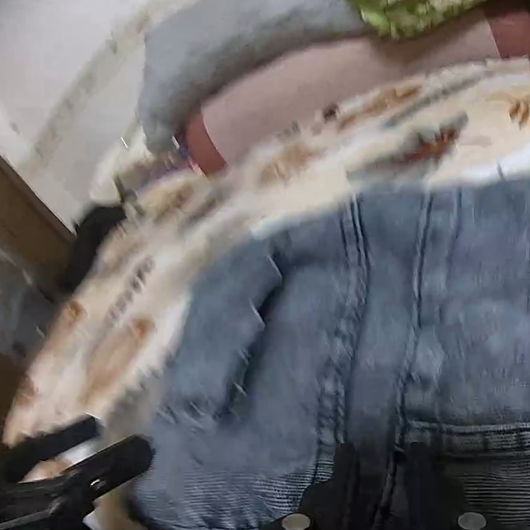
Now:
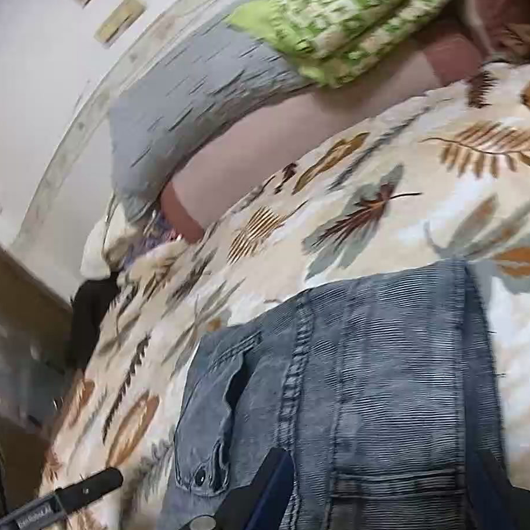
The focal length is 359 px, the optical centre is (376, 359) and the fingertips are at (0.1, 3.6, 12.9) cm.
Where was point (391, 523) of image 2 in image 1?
[482, 488]
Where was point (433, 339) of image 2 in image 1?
out of view
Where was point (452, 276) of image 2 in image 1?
out of view
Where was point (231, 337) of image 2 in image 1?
[262, 248]
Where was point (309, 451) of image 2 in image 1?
[371, 386]
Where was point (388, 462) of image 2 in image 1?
[478, 408]
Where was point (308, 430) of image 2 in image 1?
[370, 359]
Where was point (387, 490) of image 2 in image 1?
[477, 446]
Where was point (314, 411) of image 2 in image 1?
[379, 335]
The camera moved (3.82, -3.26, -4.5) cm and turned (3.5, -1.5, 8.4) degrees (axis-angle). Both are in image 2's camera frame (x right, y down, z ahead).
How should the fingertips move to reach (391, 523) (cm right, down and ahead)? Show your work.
In image 1: (482, 488)
Lens distortion: significant, but it mostly cancels in the depth
Without the rotation = (482, 488) rotated by (-3.5, 1.5, -8.4) degrees = (515, 496)
Shift in x = 515 - 391 = 124 px
Pixels from centre = 515 - 376 = 139 px
Depth = (focal length * move right - pixels from centre * move ahead) / shift = (359 * 3.82 - 139 * (-4.5)) / 124 = (1371.38 - (-625.5)) / 124 = 1996.88 / 124 = 16.1 cm
Right of the camera: about 0.7 cm
Down from the camera: about 7.9 cm
Offset = (right, down, depth) - fingertips = (0.7, 7.9, 16.1) - (0.1, 3.6, 12.9) = (0.6, 4.3, 3.2) cm
Between the fingers? no
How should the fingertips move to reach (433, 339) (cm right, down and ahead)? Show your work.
In image 1: out of view, so can't triangulate
Estimated depth: about 18.8 cm
Right of the camera = (x - centre x) * depth / focal length = (433 - 376) * 18.8 / 359 = 3.0 cm
Down from the camera = (y - centre y) * depth / focal length = (339 - 359) * 18.8 / 359 = -1.0 cm
Offset = (right, down, depth) - fingertips = (3.0, -1.0, 18.8) - (0.1, 3.6, 12.9) = (2.9, -4.6, 5.9) cm
Between the fingers? no
